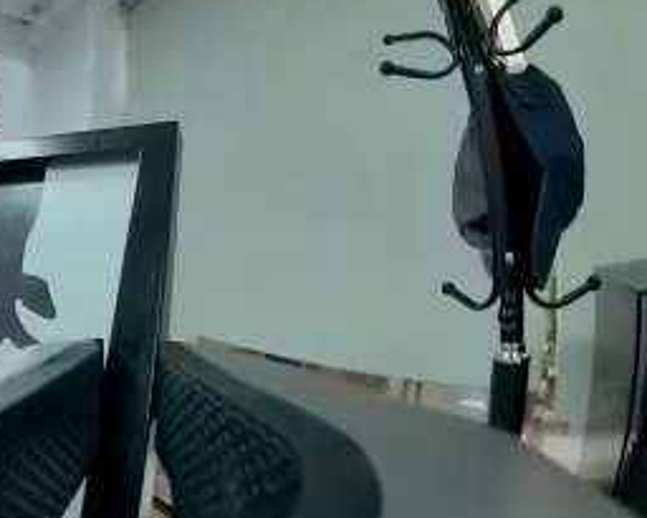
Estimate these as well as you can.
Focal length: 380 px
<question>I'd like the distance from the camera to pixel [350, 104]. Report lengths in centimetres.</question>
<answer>111.2cm.</answer>
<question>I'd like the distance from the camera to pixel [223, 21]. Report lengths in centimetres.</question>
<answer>128.1cm.</answer>
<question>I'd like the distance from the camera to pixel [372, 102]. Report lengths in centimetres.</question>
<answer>108.2cm.</answer>
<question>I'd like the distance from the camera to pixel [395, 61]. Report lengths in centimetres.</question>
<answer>103.4cm.</answer>
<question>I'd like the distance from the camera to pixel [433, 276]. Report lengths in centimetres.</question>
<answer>107.2cm.</answer>
